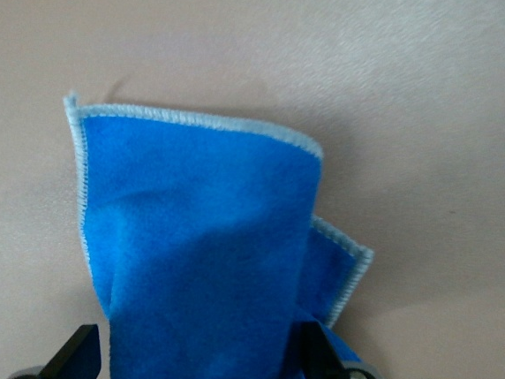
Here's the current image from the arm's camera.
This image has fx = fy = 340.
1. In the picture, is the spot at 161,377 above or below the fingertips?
below
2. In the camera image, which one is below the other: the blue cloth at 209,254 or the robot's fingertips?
the robot's fingertips
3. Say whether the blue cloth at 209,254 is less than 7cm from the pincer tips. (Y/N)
Y
